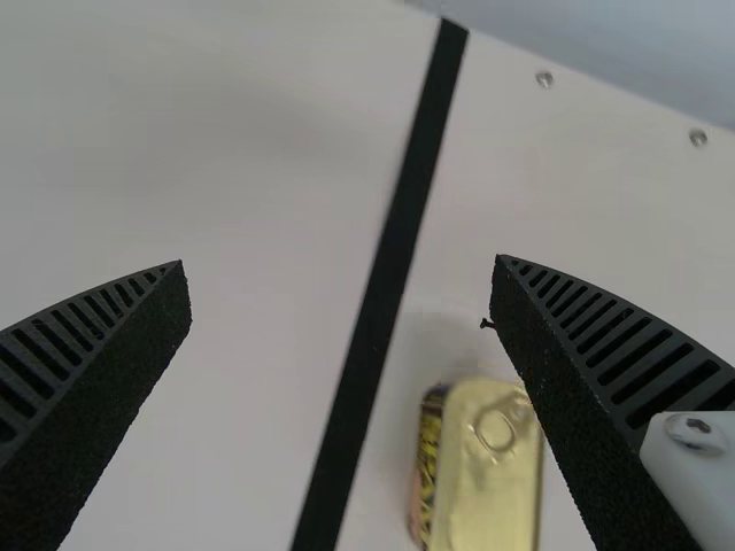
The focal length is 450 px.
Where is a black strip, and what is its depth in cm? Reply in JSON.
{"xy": [317, 528], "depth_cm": 24.5}
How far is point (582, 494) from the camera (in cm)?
7.8
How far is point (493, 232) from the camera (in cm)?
30.6
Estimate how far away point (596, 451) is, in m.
0.073
